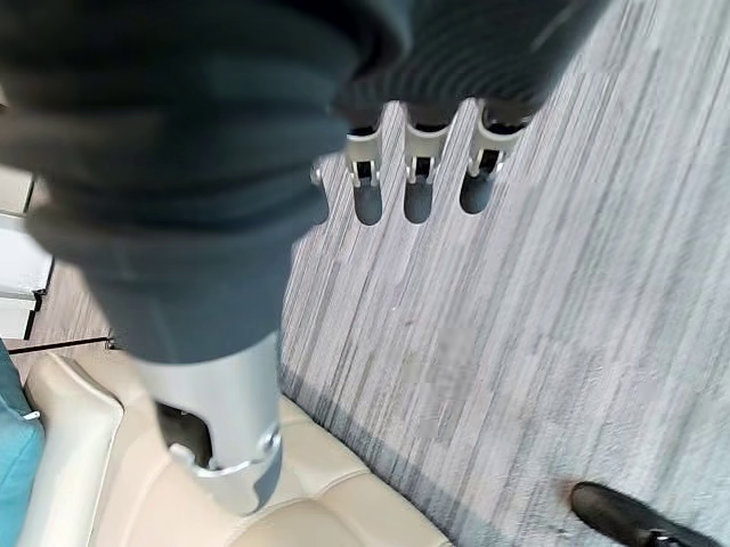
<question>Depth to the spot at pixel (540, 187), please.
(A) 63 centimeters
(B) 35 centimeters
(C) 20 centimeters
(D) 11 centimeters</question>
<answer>A</answer>
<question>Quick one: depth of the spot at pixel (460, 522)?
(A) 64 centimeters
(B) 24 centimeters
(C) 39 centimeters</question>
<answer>A</answer>
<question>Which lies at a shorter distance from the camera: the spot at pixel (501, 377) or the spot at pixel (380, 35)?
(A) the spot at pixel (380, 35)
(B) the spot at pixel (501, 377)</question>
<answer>A</answer>
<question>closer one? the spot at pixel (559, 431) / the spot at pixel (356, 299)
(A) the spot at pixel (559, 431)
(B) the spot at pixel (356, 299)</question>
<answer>A</answer>
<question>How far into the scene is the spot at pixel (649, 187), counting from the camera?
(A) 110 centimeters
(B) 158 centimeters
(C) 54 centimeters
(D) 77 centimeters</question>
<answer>C</answer>
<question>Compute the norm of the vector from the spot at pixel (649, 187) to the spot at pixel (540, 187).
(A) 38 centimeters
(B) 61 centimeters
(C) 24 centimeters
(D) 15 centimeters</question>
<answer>D</answer>
